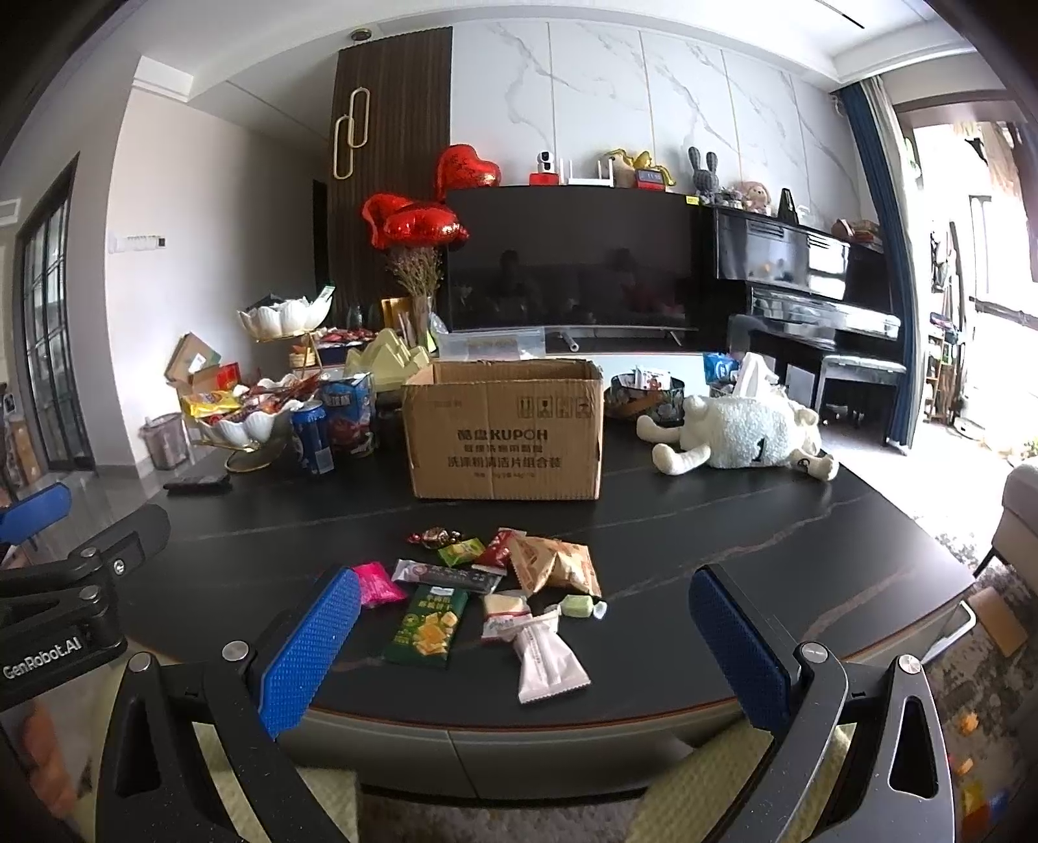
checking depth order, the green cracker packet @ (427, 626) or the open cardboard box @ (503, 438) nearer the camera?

the green cracker packet

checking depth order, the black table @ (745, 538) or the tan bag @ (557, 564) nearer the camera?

the tan bag

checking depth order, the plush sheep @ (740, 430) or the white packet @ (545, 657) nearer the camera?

the white packet

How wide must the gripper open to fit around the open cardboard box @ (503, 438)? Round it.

24 centimeters

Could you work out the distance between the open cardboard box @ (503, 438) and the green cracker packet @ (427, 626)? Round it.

23 centimeters

